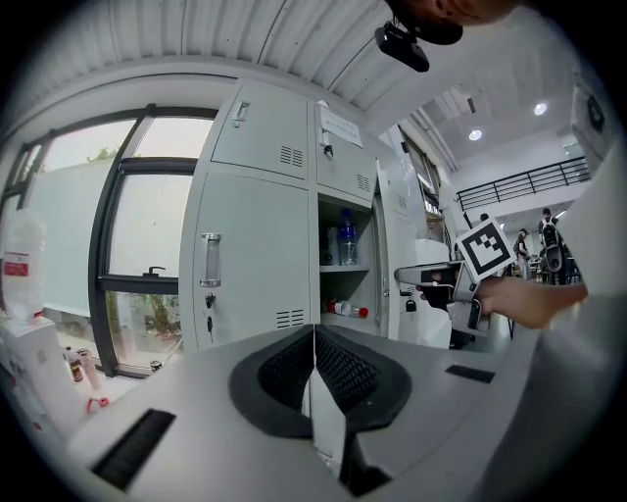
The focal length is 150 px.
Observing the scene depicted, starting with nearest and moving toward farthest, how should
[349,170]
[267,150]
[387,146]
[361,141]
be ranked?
1. [267,150]
2. [349,170]
3. [361,141]
4. [387,146]

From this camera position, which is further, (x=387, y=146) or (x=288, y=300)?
(x=387, y=146)

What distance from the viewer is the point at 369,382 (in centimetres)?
5.4

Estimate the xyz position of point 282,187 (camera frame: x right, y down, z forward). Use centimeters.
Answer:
(-7.9, -16.8, 36.2)

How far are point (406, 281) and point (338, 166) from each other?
43.2 cm

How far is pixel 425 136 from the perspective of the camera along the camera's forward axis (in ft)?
10.602

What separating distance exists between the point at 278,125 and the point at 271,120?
28 mm

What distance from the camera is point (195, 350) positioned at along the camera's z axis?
22.2cm

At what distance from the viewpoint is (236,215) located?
301 millimetres

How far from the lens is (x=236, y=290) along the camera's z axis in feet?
0.931

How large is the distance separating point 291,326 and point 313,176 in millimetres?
414

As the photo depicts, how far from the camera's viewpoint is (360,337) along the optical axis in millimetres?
86

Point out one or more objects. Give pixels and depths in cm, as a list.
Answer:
- locker (342, 284): 69.0 cm

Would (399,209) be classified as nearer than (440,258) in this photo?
Yes

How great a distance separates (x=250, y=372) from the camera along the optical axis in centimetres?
5.1

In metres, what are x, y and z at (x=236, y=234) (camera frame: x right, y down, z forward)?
(-0.164, -0.038, 0.297)

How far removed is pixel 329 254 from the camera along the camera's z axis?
64.0 centimetres

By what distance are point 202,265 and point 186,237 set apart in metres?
0.066
